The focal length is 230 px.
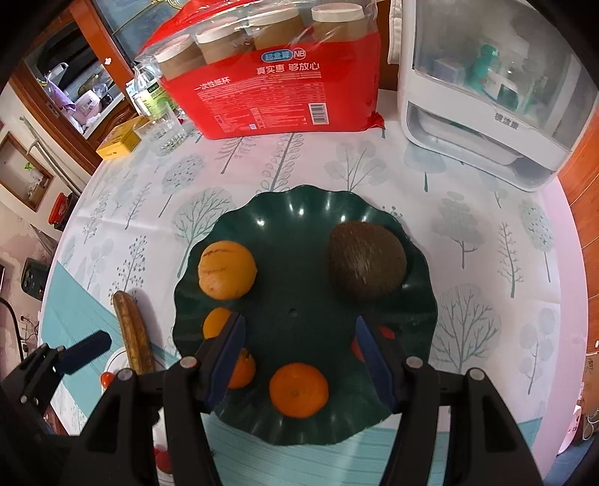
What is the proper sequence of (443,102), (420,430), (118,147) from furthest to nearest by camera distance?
(118,147)
(443,102)
(420,430)

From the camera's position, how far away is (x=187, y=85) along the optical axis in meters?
0.21

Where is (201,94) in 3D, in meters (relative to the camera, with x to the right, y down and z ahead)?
(-0.133, -0.219, 0.228)

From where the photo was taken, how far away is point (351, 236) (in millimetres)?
168

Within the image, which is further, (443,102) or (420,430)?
(443,102)

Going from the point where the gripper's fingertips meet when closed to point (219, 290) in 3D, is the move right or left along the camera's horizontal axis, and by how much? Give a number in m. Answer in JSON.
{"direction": "left", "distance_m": 0.069}

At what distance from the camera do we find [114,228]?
0.31 meters

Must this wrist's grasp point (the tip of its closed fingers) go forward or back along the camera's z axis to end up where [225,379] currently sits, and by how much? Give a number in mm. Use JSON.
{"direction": "back", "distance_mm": 50}

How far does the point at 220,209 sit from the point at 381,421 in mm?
283

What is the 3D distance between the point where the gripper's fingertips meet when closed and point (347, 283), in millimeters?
56

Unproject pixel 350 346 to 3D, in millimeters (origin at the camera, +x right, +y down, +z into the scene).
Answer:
(42, 75, 179)

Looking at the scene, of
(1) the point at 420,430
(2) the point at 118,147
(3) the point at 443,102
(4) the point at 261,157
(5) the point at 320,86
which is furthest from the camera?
(2) the point at 118,147

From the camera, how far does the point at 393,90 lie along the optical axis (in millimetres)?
327

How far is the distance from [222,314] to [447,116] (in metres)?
0.31

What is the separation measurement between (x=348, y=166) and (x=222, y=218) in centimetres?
16.2

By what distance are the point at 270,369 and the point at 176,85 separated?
358 millimetres

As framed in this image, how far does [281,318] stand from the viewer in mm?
202

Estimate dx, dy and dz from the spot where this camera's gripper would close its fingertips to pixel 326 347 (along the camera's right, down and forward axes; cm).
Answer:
(2.1, 4.2, 5.6)

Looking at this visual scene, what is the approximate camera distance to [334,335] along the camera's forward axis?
0.618 feet

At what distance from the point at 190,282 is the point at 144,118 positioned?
20.66 inches

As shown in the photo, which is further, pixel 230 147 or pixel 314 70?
pixel 230 147

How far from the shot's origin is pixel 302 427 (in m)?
0.15

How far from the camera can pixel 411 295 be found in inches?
6.97

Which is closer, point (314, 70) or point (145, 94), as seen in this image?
point (314, 70)

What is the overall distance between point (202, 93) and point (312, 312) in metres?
0.30

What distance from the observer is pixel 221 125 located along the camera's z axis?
0.29 metres

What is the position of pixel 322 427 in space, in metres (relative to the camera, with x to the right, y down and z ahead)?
(0.018, 0.139, 0.148)
